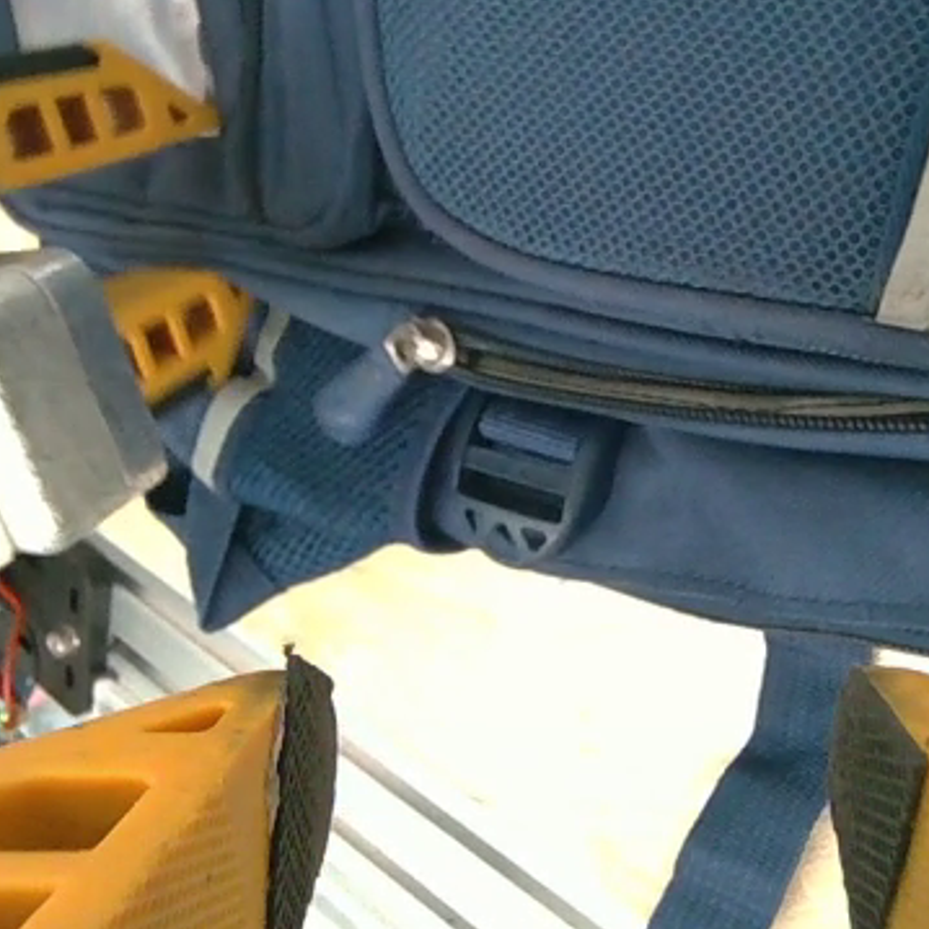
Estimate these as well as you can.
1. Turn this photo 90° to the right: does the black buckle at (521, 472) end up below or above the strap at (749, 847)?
above
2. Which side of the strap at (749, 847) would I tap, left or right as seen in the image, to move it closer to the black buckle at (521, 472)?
right
